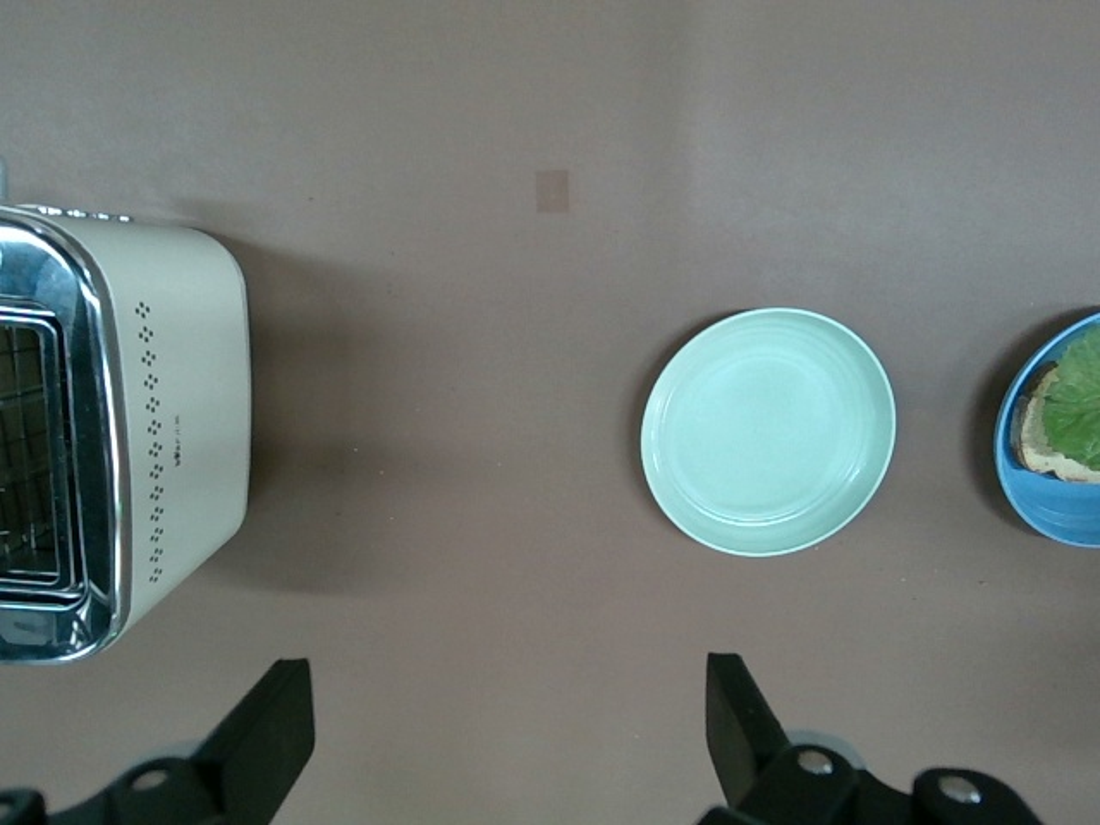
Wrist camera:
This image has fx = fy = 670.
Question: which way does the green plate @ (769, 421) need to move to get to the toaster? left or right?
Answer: left

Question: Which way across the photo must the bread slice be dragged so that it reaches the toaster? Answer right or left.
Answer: left

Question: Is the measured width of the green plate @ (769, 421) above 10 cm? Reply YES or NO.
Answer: YES

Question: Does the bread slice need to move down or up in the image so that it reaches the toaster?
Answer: up

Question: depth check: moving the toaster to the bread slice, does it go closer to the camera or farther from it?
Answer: farther

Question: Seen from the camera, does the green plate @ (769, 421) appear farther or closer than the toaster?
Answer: farther

